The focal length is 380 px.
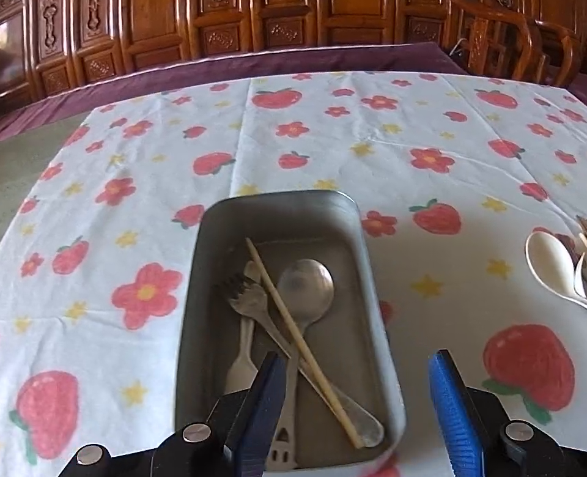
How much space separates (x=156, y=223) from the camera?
37.8 centimetres

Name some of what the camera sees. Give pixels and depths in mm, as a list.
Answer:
- fork (241, 303): 277 mm
- strawberry tablecloth (421, 144): 450 mm
- metal spoon (306, 286): 282 mm
- metal tray (195, 303): 249 mm
- wooden chopstick (299, 340): 253 mm

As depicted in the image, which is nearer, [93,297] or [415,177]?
[93,297]

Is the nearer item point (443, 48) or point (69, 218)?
point (69, 218)

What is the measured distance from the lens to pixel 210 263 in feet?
0.979

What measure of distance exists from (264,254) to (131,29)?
4.144ft

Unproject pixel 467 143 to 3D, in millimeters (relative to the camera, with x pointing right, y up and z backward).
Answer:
(227, 131, -453)

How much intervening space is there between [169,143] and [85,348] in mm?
319

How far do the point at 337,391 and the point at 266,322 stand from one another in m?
0.071

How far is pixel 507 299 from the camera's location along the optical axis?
27.3 centimetres

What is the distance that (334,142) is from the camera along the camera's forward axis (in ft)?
1.519

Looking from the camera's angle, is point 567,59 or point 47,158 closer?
point 47,158

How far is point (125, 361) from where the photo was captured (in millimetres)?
265

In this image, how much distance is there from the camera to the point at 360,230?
272mm

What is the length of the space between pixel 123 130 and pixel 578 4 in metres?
1.651

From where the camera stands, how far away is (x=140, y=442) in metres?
0.218

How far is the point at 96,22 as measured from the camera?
110.4cm

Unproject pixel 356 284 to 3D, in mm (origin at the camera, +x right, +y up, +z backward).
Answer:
(50, -37, -297)
